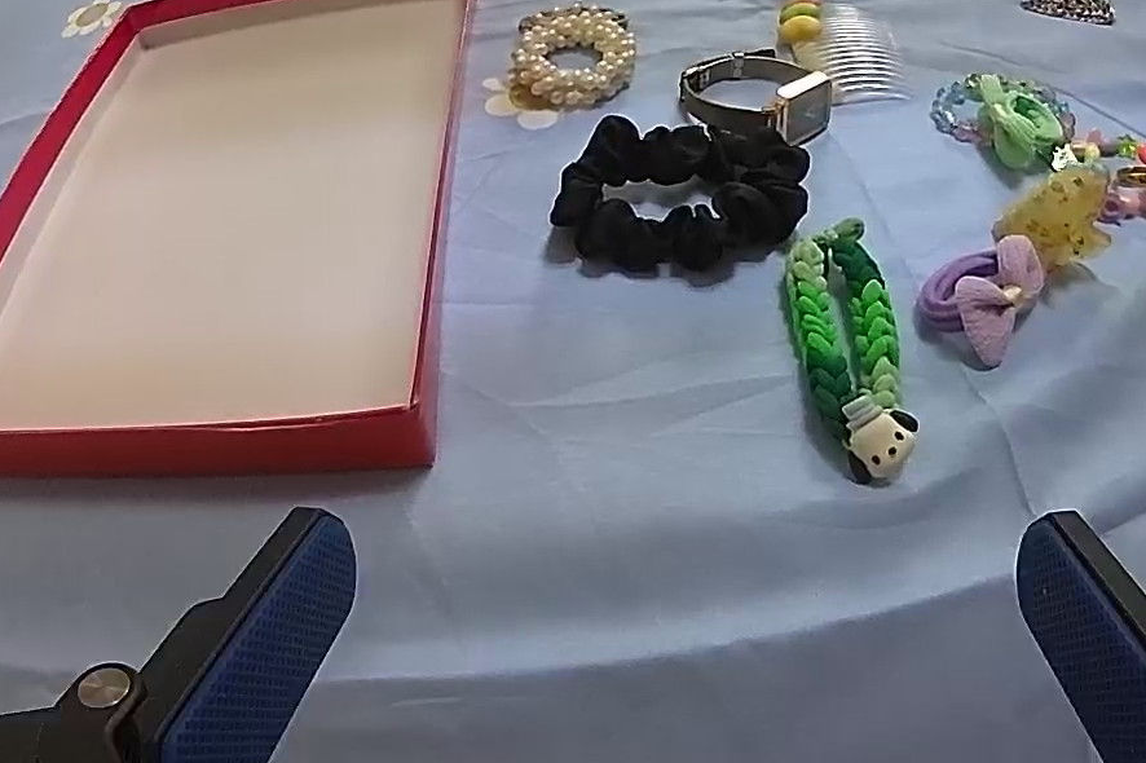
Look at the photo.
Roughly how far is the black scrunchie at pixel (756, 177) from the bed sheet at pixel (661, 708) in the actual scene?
~18.0 cm

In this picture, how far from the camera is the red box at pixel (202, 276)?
I'd say 26.4 cm.

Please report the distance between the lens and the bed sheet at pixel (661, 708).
Approximately 17.8 cm.

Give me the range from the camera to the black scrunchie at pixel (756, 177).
It's roughly 28.3 cm from the lens.

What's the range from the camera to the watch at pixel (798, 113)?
Around 31.5 cm.

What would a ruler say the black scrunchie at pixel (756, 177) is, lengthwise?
Best guess, 8.5 cm.

